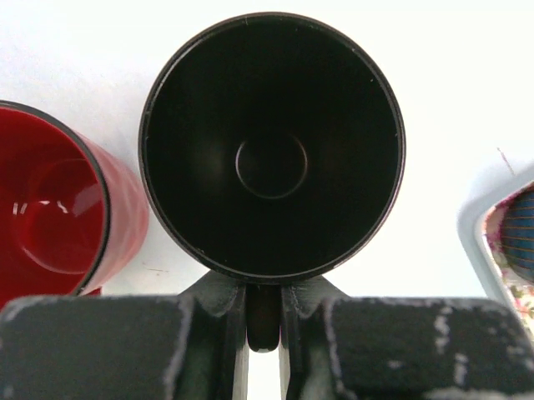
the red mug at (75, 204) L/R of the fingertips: Left.
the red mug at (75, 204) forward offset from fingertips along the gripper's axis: 1.8 in.
